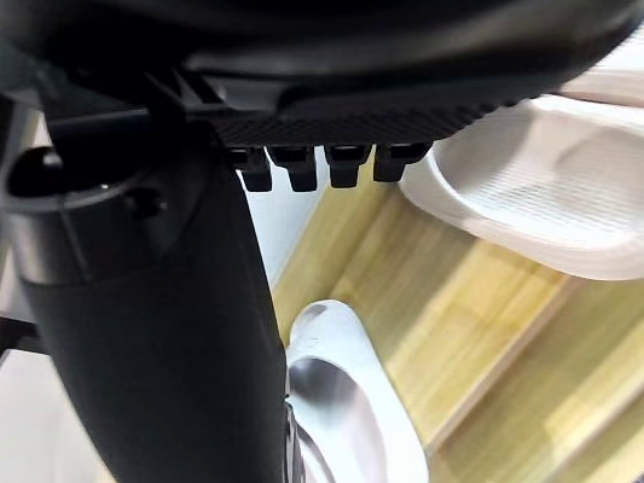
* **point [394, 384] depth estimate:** 27.6 cm
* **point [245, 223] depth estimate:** 6.2 cm
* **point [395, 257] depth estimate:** 30.7 cm
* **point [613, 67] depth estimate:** 18.1 cm
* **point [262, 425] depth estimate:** 6.3 cm
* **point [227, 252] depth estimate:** 5.4 cm
